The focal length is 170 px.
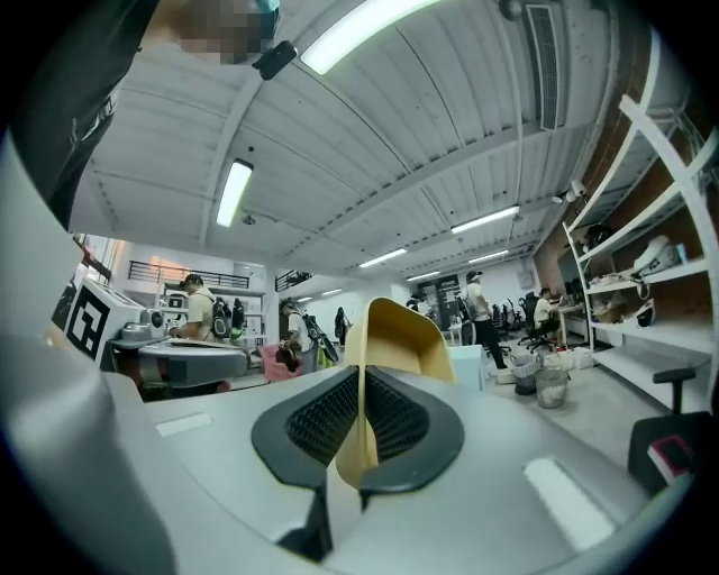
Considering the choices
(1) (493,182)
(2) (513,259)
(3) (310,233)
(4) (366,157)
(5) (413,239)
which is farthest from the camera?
(2) (513,259)

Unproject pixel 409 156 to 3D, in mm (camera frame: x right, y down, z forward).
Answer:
(579, -1548, 1737)

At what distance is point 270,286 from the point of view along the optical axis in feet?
12.273

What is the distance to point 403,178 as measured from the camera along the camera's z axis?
204.2 centimetres

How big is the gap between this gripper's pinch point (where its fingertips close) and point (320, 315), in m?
6.324

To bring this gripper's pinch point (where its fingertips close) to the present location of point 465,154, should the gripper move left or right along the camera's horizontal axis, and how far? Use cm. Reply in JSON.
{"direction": "right", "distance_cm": 120.9}

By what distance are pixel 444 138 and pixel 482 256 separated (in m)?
4.180

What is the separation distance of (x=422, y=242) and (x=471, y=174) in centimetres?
214.9

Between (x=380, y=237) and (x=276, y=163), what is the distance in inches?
103.16

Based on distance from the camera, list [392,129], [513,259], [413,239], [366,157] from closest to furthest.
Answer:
1. [392,129]
2. [366,157]
3. [413,239]
4. [513,259]

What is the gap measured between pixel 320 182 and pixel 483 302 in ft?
9.434

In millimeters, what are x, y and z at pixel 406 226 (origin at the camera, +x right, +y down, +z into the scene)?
(925, -1210, 3378)

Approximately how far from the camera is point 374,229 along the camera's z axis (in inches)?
136.05

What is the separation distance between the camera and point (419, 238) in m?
3.976

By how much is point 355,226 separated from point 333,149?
171.7 cm

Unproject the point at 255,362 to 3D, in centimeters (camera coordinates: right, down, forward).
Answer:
(-229.7, 169.1, 314.5)

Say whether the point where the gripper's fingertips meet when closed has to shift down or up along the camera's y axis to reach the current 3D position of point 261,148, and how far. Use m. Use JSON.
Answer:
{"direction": "up", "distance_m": 1.524}

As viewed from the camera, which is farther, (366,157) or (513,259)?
(513,259)

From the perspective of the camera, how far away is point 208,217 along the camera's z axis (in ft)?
6.349

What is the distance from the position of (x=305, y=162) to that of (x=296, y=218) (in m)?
1.222

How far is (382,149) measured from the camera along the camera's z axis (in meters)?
1.640

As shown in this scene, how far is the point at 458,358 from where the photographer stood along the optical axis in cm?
148.5

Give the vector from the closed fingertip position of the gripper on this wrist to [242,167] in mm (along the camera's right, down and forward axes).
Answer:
(-1115, -1147, 1107)

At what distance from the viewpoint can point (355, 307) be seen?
5754mm

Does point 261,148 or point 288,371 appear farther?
point 288,371

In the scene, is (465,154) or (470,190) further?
(470,190)

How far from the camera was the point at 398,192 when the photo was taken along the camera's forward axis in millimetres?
2092
